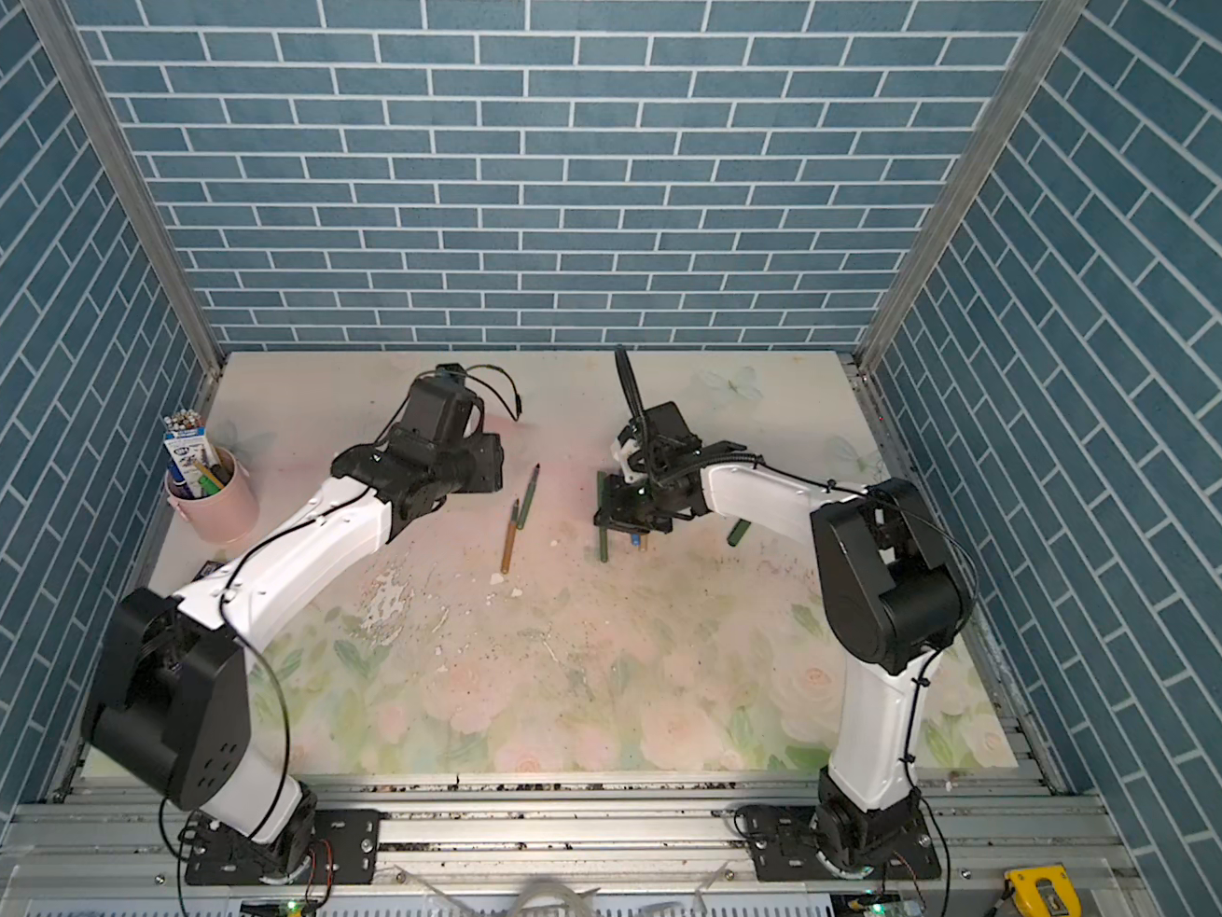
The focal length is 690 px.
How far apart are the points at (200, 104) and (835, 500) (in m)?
0.913
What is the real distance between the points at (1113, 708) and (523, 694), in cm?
66.5
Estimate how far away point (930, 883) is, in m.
0.728
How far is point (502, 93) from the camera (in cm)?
90.5
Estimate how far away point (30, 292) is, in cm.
79.9
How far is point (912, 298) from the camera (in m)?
1.148
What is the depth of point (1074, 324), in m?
0.817
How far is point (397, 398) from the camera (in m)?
1.180
